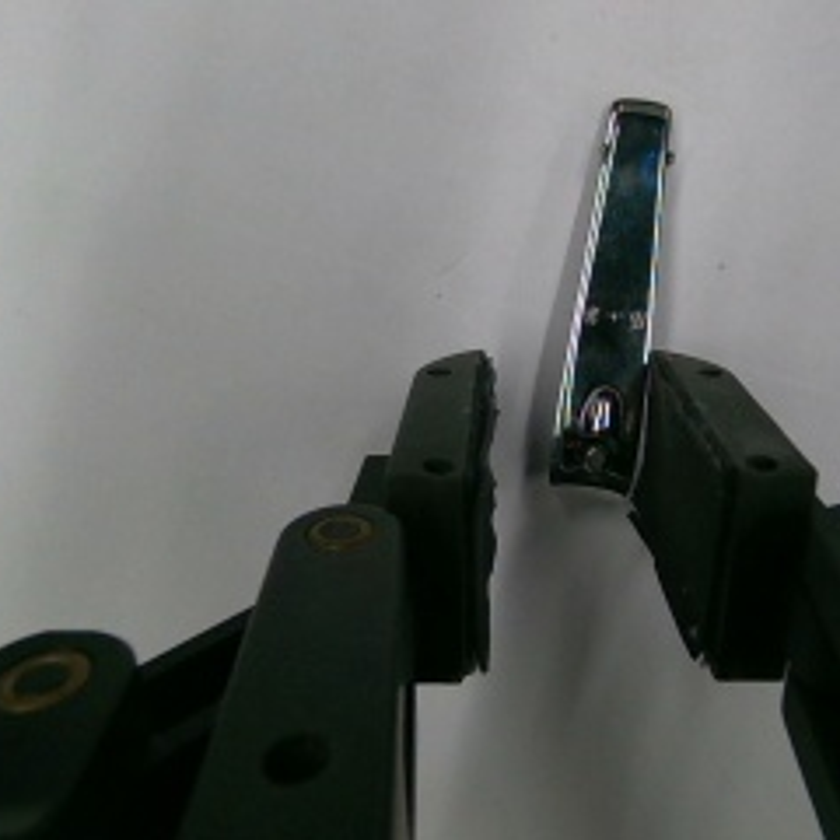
What would you say the width of the metal clip is?
Answer: About 1.0 cm
Report the depth value at the metal clip.
Answer: About 10.0 cm
Along its longest axis, how long is the metal clip?
Answer: About 5.5 cm
